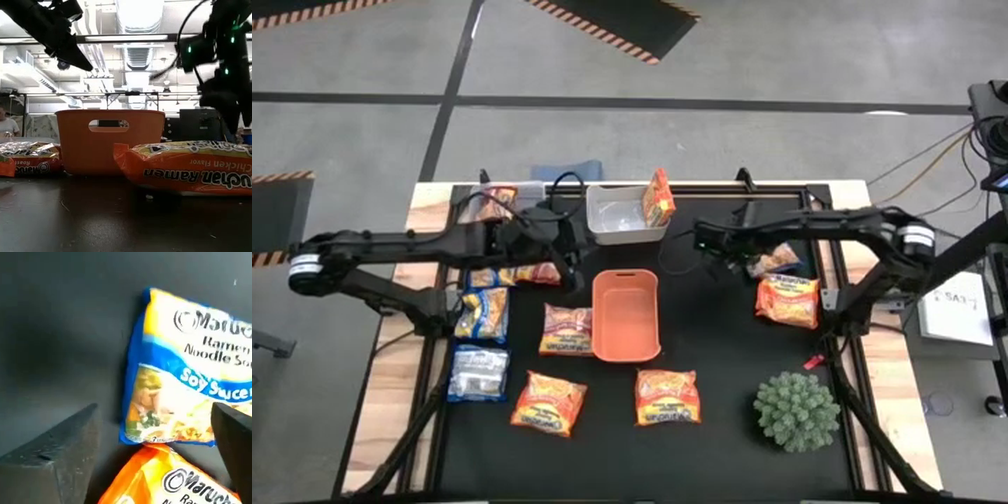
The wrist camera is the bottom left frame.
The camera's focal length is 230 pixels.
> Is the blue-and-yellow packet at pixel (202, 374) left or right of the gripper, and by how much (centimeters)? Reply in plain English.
3.3 centimetres right or so.
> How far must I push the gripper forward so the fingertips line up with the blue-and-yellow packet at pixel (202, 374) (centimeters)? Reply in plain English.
Looks like 5.4 centimetres.
